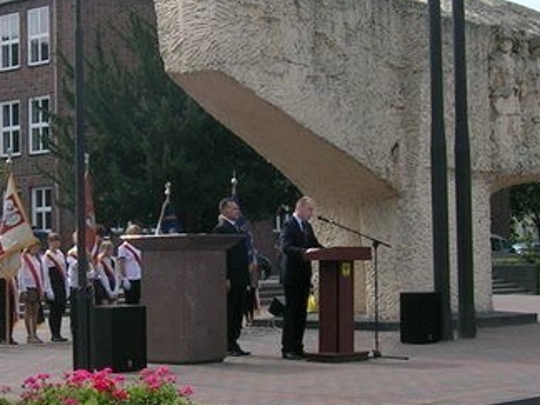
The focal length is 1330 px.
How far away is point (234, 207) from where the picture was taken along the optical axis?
16.8 meters

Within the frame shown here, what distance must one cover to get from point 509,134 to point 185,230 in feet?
65.0

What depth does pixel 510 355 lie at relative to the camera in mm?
16300

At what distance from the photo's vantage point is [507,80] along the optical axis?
2290 centimetres

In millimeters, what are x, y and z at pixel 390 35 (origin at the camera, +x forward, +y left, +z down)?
(20626, -1838, -2549)

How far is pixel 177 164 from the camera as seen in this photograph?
4007cm

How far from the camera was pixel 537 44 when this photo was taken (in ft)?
77.2

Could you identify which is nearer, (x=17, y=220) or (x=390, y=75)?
(x=17, y=220)

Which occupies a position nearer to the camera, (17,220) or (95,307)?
(95,307)

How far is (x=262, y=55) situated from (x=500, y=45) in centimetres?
641

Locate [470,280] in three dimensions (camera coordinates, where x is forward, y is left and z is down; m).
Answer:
(19.55, -2.90, 1.14)

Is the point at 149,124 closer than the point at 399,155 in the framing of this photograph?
No

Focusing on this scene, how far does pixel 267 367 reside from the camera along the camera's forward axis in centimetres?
1507

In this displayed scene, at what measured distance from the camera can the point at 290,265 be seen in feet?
52.7

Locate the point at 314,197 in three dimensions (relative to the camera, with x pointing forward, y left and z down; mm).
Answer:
(21444, -701, -79)

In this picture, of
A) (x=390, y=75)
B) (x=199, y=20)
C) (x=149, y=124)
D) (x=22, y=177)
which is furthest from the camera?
(x=22, y=177)

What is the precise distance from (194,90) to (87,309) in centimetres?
526

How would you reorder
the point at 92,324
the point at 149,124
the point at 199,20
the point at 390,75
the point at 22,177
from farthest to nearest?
1. the point at 22,177
2. the point at 149,124
3. the point at 390,75
4. the point at 199,20
5. the point at 92,324

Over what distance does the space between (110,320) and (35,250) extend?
8387 mm

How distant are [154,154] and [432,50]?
72.8 feet

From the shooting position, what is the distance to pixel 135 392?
7.11 meters

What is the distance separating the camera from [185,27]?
17.3 metres

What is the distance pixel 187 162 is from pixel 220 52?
916 inches
